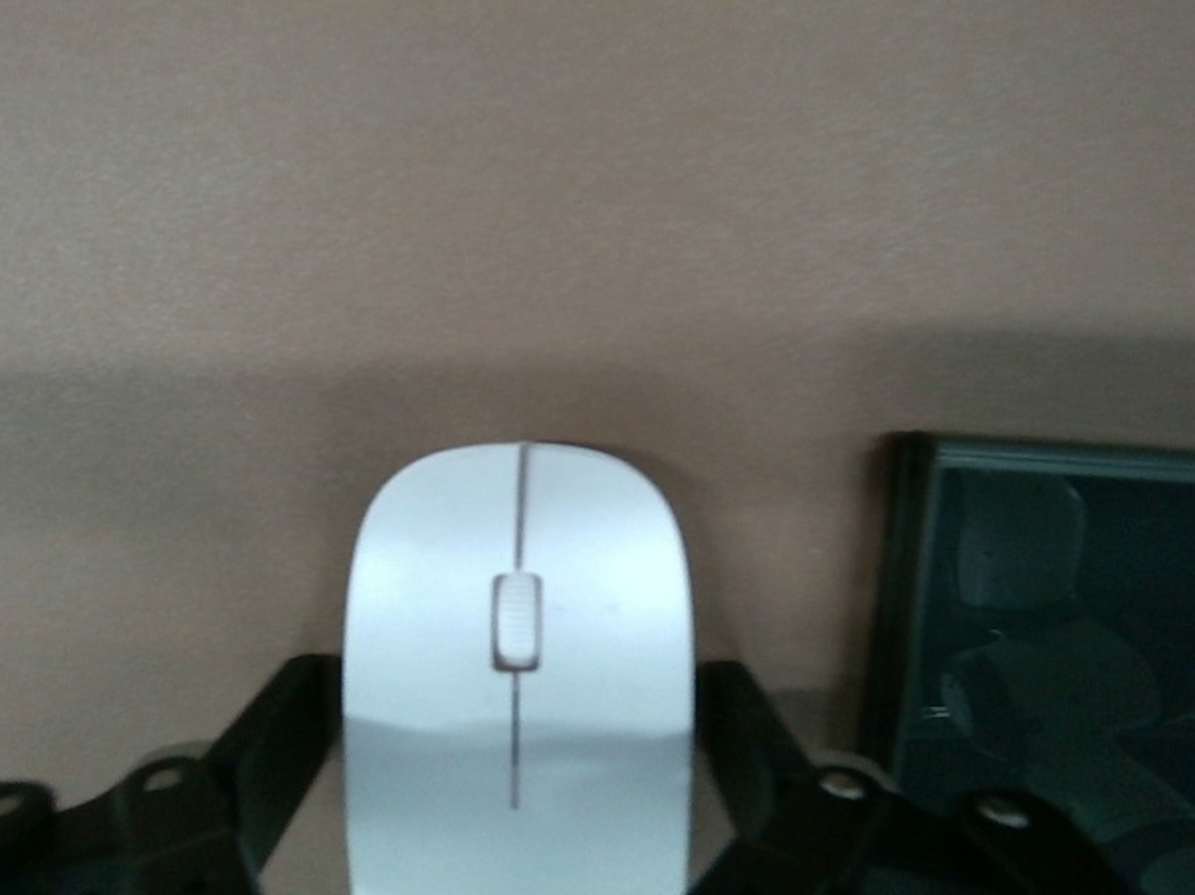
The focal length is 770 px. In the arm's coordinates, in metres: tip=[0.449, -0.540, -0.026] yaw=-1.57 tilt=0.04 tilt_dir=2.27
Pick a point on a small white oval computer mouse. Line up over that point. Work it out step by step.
Small white oval computer mouse: pixel (516, 670)
Where the gripper would land: (518, 718)
Error right in the picture ≈ 0.004 m
Error up in the picture ≈ 0.029 m
Picture right, in the arm's axes = (cos(yaw), sin(yaw)) = (cos(-1.57), sin(-1.57)) = (0.001, -1.000)
Picture up, in the arm's axes = (-sin(yaw), cos(yaw)) = (1.000, 0.001)
Move = error right × picture right + error up × picture up = 0.004 × (0.001, -1.000) + 0.029 × (1.000, 0.001) = (0.029, -0.004) m
Goal = tip + move = (0.449, -0.540) + (0.029, -0.004) = (0.478, -0.544) m
Length of the move = √(0.029² + (-0.004)²) = 0.029 m
Already lined up (within 0.02 m)? 0.029 ≥ 0.02, so no
